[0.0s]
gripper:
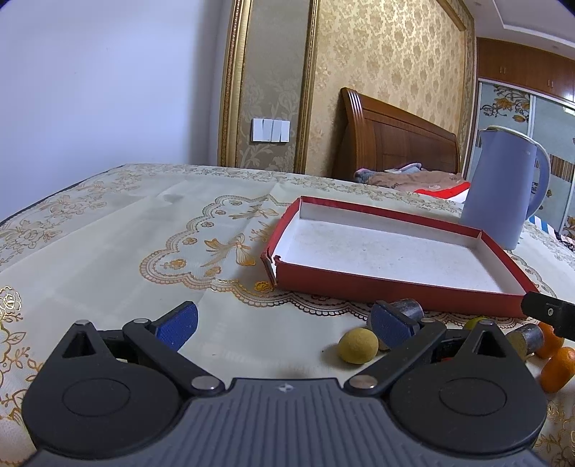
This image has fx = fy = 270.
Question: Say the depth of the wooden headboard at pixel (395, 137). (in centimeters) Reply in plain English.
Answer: In this image, the depth of the wooden headboard at pixel (395, 137) is roughly 143 cm.

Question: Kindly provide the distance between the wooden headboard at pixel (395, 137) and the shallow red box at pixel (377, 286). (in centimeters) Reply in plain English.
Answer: A straight line from the wooden headboard at pixel (395, 137) to the shallow red box at pixel (377, 286) would be 150 cm long.

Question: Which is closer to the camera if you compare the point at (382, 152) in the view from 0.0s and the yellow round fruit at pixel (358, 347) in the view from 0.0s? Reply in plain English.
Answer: Between the point at (382, 152) in the view from 0.0s and the yellow round fruit at pixel (358, 347) in the view from 0.0s, the one that comes first in depth is the yellow round fruit at pixel (358, 347) in the view from 0.0s.

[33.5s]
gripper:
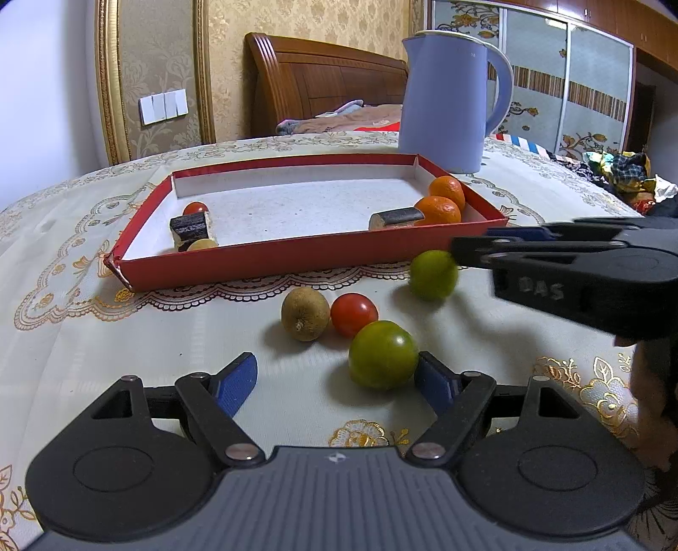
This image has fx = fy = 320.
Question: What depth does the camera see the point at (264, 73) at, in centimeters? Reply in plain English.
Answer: The point at (264, 73) has a depth from the camera of 102 cm.

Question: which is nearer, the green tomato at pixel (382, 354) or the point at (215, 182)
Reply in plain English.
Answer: Between the green tomato at pixel (382, 354) and the point at (215, 182), the one closer to the camera is the green tomato at pixel (382, 354).

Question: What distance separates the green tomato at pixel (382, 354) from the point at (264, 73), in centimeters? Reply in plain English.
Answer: Measured in 3D, the distance from the green tomato at pixel (382, 354) to the point at (264, 73) is 125 cm.

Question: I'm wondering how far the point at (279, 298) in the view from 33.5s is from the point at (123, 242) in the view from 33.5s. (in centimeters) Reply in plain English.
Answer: The distance of the point at (123, 242) in the view from 33.5s from the point at (279, 298) in the view from 33.5s is about 14 cm.

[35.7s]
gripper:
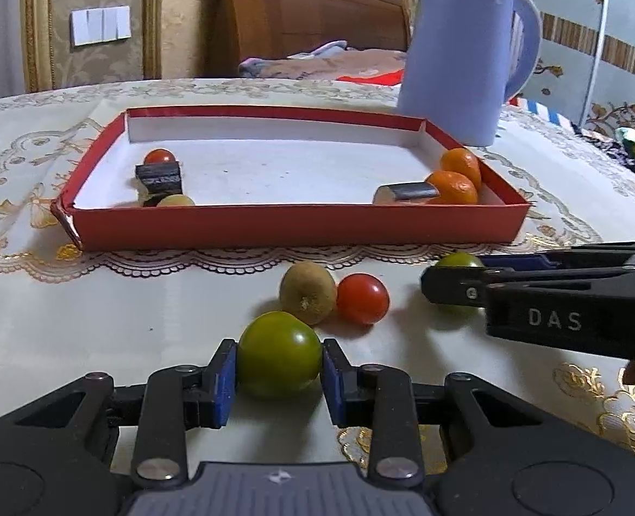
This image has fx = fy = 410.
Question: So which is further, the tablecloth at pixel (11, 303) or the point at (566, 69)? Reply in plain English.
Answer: Of the tablecloth at pixel (11, 303) and the point at (566, 69), the more remote from the camera is the point at (566, 69).

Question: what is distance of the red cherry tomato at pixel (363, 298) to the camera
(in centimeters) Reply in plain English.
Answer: Measured from the camera, the red cherry tomato at pixel (363, 298) is 19 cm away.

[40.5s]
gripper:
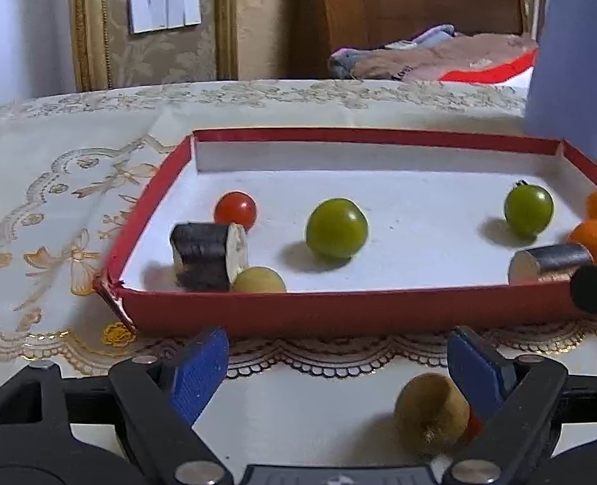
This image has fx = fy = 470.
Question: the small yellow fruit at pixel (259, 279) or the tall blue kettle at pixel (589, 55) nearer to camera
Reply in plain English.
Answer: Between the tall blue kettle at pixel (589, 55) and the small yellow fruit at pixel (259, 279), the nearer to the camera turns out to be the small yellow fruit.

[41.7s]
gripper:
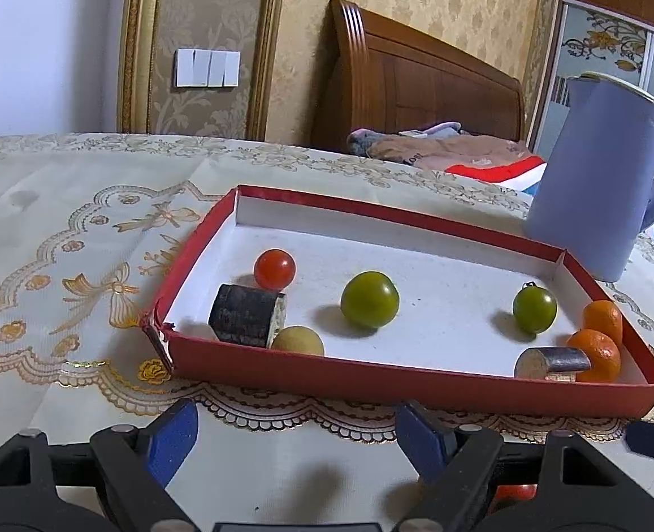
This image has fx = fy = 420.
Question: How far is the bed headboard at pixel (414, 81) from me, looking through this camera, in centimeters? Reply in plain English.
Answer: From where the picture was taken, the bed headboard at pixel (414, 81) is about 141 cm away.

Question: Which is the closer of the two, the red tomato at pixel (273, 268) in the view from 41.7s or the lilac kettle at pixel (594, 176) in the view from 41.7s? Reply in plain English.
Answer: Comparing how far the red tomato at pixel (273, 268) in the view from 41.7s and the lilac kettle at pixel (594, 176) in the view from 41.7s are from the camera, the nearer is the red tomato.

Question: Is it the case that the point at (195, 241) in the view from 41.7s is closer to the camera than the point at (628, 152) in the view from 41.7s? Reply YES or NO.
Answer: YES.

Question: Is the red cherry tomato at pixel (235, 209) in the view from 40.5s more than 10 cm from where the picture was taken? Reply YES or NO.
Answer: YES.

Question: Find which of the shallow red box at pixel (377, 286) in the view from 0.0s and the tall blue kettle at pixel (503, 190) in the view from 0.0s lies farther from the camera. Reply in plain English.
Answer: Ranking the shallow red box at pixel (377, 286) in the view from 0.0s and the tall blue kettle at pixel (503, 190) in the view from 0.0s by depth, the farther comes out as the tall blue kettle.

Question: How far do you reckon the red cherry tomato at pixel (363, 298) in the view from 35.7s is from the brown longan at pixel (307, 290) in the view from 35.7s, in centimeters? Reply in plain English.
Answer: A string stretched from the red cherry tomato at pixel (363, 298) in the view from 35.7s to the brown longan at pixel (307, 290) in the view from 35.7s would measure 3 cm.

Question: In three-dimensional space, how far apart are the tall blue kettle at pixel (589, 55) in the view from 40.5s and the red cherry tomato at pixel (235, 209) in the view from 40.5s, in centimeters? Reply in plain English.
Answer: The real-world distance between the tall blue kettle at pixel (589, 55) in the view from 40.5s and the red cherry tomato at pixel (235, 209) in the view from 40.5s is approximately 38 cm.

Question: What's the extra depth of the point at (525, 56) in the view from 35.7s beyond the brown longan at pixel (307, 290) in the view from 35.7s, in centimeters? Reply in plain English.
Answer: Along the optical axis, the point at (525, 56) in the view from 35.7s is offset behind the brown longan at pixel (307, 290) in the view from 35.7s by 30 cm.

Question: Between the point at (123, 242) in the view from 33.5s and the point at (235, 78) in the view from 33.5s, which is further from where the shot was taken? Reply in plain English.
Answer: Between the point at (235, 78) in the view from 33.5s and the point at (123, 242) in the view from 33.5s, the one lying at greater depth is the point at (235, 78) in the view from 33.5s.

